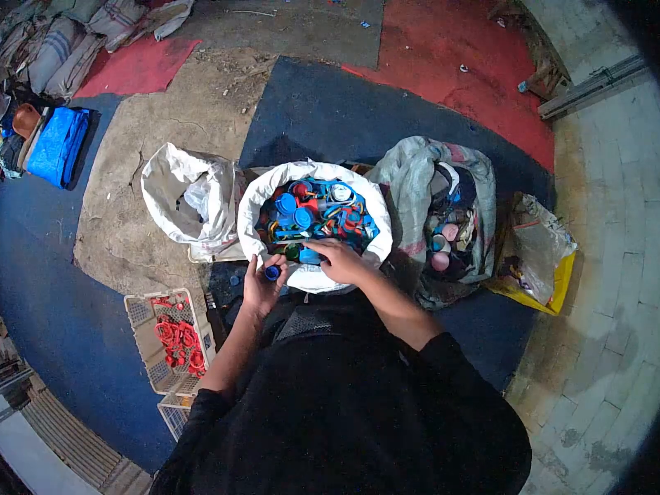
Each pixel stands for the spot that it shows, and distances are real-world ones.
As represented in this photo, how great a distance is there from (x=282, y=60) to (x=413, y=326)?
1724mm

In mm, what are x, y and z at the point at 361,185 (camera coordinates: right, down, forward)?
(82, -156, 628)

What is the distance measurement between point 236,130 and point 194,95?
42.6cm

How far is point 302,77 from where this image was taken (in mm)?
1347

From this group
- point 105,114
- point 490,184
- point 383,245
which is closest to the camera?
point 383,245

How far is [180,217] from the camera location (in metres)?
0.674

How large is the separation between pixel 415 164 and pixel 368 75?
3.767 feet

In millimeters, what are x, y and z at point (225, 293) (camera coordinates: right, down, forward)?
(-620, 279, 1411)

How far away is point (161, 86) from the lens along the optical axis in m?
1.195

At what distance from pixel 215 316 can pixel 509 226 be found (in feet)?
4.379

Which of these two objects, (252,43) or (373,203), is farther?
(252,43)

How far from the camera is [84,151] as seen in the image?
3.644ft

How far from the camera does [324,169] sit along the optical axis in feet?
1.975

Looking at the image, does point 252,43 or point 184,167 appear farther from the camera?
point 252,43

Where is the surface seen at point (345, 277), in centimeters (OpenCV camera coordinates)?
(3.4, 6.5, 55.9)

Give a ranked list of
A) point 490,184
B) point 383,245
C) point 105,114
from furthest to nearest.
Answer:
point 105,114 → point 490,184 → point 383,245

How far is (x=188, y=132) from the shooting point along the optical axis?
49.97 inches

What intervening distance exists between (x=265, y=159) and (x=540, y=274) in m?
1.580

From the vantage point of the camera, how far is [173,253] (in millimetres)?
1308

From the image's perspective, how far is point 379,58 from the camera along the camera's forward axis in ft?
4.622

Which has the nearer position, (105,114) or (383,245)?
(383,245)

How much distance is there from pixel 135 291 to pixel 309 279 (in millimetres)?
1448

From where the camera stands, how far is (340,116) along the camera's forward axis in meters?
1.399
